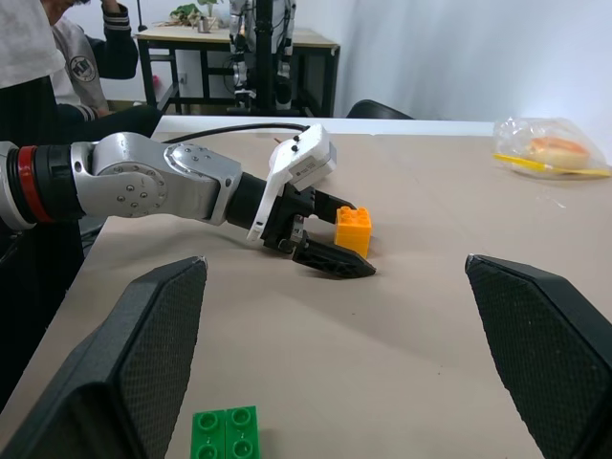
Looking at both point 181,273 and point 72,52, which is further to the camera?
point 72,52

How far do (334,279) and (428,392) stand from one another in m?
0.12

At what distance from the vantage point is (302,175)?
0.31 metres

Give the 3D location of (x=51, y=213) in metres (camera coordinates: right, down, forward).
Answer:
(-0.188, -0.012, 0.280)

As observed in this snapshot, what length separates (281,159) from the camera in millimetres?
306

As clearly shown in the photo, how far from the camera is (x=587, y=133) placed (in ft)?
2.21

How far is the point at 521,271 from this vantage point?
0.08 meters

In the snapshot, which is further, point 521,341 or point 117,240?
point 117,240

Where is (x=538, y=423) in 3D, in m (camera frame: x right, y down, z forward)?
(0.047, 0.038, 0.073)

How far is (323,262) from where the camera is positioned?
1.056 ft

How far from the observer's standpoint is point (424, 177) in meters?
0.56

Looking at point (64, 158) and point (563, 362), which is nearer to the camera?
point (563, 362)

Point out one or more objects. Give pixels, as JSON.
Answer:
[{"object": "person", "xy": [77, 57]}]

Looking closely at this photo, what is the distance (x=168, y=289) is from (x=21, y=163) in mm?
268

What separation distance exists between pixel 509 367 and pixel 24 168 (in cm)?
31.6

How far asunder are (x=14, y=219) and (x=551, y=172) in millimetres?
693

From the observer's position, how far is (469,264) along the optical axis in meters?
0.10

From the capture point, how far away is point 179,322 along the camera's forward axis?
0.267 ft
